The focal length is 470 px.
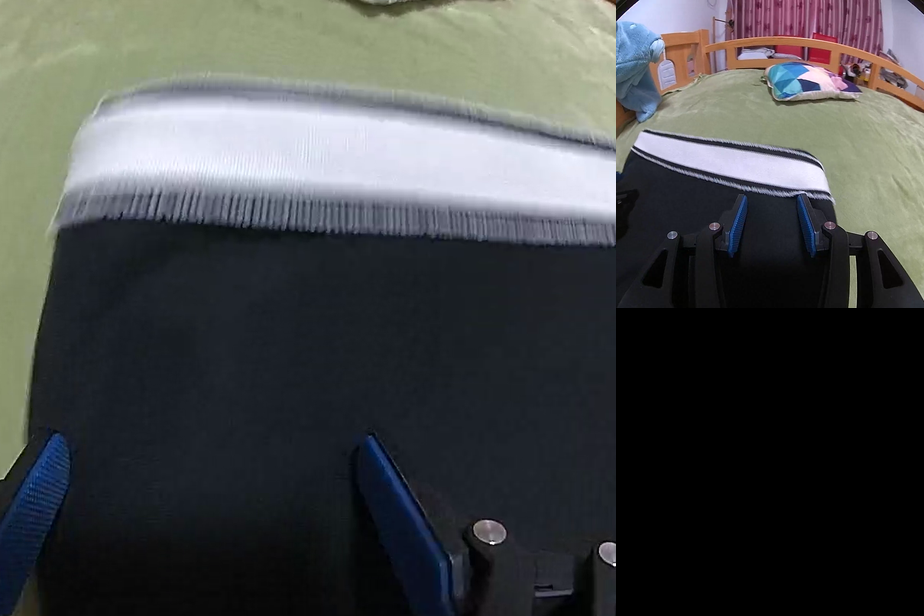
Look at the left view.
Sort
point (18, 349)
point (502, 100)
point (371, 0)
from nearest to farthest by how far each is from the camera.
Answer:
point (18, 349) → point (502, 100) → point (371, 0)

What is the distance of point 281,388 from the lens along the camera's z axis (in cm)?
13.0

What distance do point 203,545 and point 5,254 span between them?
155 mm

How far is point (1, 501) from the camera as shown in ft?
0.230

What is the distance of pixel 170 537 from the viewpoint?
0.103 meters

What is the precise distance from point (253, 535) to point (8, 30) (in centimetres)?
46.0

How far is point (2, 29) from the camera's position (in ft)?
1.048

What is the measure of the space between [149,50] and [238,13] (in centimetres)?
10.8

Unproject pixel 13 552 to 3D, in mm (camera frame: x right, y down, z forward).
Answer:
(-52, 46, 65)

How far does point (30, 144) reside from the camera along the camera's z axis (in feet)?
0.727

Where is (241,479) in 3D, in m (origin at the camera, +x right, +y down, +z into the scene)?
(-0.016, 0.044, 0.115)

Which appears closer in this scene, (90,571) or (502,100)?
(90,571)

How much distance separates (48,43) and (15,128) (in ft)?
0.446

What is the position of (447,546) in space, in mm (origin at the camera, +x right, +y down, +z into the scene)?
(27, 42, 74)

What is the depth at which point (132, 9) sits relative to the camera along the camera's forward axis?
0.347 m

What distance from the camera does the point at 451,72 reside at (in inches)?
13.17

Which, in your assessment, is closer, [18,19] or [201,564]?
[201,564]

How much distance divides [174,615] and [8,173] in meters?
0.226

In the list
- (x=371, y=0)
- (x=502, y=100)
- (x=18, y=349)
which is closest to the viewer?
(x=18, y=349)

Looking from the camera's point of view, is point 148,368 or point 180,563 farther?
point 148,368

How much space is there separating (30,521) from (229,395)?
0.063 m

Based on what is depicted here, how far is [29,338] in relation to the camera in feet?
0.510

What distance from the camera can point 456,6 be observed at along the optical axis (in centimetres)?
45.4
